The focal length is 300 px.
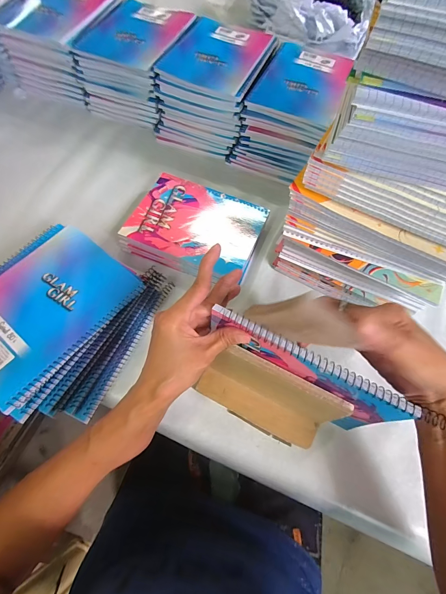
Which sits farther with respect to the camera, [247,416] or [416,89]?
[247,416]

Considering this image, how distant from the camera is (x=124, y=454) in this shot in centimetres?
27.8

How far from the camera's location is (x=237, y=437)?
0.377m

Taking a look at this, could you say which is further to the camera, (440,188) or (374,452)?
(374,452)

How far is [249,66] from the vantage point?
1.739ft

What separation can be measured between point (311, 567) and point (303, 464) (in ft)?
0.679

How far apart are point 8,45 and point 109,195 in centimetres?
38.7

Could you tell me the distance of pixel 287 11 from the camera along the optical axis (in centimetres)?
68.0

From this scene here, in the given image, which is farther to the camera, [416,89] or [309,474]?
[309,474]

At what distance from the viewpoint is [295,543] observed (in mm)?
450

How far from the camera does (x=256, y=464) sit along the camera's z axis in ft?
1.210

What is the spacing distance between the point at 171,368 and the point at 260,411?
0.559 feet

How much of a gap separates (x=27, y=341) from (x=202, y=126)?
46.6 cm

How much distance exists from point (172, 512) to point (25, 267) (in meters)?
0.453

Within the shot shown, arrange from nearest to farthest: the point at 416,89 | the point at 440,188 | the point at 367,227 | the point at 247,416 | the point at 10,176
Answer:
1. the point at 416,89
2. the point at 440,188
3. the point at 367,227
4. the point at 247,416
5. the point at 10,176

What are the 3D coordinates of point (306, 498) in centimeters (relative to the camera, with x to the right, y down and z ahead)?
(10.1, 24.3, 36.3)

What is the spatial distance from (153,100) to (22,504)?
620 millimetres

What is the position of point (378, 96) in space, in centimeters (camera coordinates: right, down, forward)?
(11.6, -14.9, 22.3)

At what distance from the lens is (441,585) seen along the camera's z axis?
0.890 feet

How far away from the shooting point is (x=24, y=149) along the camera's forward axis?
0.583m

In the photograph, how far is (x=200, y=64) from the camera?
0.524 metres

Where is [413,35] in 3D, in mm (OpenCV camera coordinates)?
(117, -161, 185)

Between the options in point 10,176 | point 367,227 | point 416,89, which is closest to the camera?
point 416,89
